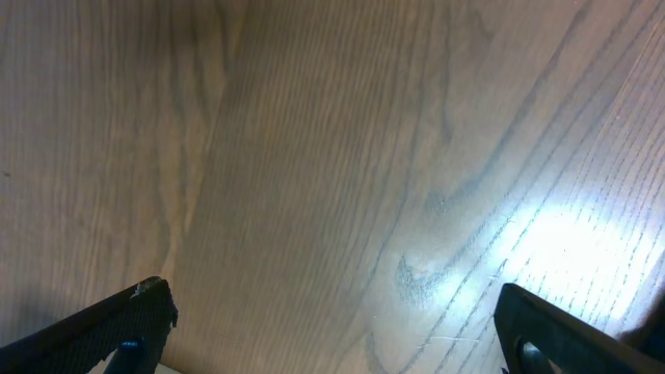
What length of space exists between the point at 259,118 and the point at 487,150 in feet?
0.585

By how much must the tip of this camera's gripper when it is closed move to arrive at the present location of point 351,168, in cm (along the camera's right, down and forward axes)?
(1.8, -4.8, 17.3)

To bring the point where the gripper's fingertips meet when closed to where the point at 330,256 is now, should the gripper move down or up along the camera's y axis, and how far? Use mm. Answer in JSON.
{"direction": "down", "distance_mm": 25}

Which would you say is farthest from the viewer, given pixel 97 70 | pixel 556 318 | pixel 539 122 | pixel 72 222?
pixel 72 222

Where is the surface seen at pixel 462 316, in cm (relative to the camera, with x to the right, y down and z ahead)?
(11.3, 11.1, 28.5)

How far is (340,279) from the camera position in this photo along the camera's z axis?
0.948ft

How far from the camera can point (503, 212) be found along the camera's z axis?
263mm

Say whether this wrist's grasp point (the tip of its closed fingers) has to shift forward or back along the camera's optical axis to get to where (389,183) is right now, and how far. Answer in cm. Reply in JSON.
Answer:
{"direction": "forward", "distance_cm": 17.3}

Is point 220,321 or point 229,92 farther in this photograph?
point 220,321

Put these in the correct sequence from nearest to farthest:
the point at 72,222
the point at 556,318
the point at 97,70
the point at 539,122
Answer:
the point at 556,318 → the point at 539,122 → the point at 97,70 → the point at 72,222

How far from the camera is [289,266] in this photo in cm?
29.2

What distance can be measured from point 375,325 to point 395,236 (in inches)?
3.32

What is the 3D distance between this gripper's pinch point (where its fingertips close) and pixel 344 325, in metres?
0.222

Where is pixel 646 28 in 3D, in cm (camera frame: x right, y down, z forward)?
(21.6, -10.7, 22.8)

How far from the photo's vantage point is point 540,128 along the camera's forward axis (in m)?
0.248

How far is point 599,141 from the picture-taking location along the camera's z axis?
24.6 cm

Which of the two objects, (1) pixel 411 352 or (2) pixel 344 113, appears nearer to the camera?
(2) pixel 344 113

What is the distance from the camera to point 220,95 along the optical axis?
267mm

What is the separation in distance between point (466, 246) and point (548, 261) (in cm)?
6.6

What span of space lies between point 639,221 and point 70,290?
49.7 cm

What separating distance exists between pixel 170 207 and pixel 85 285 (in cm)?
12.5

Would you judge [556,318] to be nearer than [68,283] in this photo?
Yes

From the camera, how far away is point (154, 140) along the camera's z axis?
0.281m

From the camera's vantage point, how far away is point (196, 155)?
0.280 metres

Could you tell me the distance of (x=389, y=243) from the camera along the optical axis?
0.278 metres

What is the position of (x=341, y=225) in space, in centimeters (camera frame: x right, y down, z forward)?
(1.0, 3.3, 27.9)

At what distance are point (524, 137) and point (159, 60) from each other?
0.946ft
